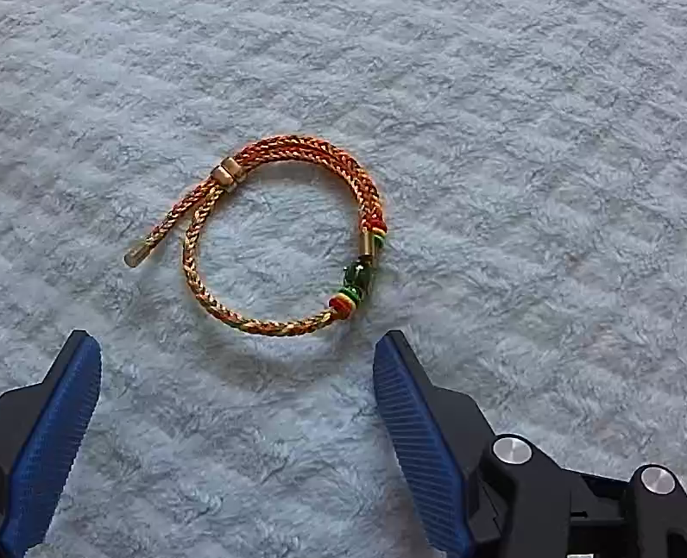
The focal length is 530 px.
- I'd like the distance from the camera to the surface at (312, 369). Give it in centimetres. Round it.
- 12 centimetres
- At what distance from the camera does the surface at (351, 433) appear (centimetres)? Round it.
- 12 centimetres
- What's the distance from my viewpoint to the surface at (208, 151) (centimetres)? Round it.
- 14 centimetres
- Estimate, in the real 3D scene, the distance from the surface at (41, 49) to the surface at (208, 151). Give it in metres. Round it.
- 0.09 metres
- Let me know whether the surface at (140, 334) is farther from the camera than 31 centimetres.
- no
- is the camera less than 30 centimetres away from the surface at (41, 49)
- yes
